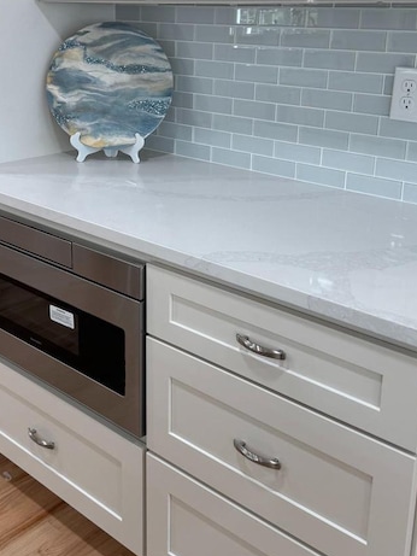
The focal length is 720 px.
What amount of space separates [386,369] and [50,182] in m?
1.05

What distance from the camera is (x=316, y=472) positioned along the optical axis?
129cm

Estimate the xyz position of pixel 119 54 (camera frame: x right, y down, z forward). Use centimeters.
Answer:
(-25, -64, 201)

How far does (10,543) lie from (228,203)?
1.05m

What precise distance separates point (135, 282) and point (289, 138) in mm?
676

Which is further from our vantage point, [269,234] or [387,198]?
[387,198]

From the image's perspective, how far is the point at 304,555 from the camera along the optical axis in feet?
4.45

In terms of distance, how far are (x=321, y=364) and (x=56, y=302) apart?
0.74 meters

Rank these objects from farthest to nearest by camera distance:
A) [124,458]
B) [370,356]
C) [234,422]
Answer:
[124,458]
[234,422]
[370,356]

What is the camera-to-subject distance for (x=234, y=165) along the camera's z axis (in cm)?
204

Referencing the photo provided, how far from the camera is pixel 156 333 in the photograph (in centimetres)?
149

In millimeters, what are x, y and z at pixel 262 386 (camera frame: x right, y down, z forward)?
(95, 193, 1331)

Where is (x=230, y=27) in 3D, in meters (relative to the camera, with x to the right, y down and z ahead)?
(0.06, -0.69, 1.93)

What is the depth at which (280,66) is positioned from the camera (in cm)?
186

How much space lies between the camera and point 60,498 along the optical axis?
2.04 m

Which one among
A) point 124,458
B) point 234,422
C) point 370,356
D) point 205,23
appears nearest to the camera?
point 370,356

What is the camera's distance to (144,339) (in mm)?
1516

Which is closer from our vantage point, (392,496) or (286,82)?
(392,496)

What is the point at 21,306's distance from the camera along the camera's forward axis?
182 centimetres

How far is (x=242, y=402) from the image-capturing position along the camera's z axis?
1.37 m

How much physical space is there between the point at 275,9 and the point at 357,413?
111 cm

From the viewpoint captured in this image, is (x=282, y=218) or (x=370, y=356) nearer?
(x=370, y=356)

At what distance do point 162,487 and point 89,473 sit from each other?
0.87ft
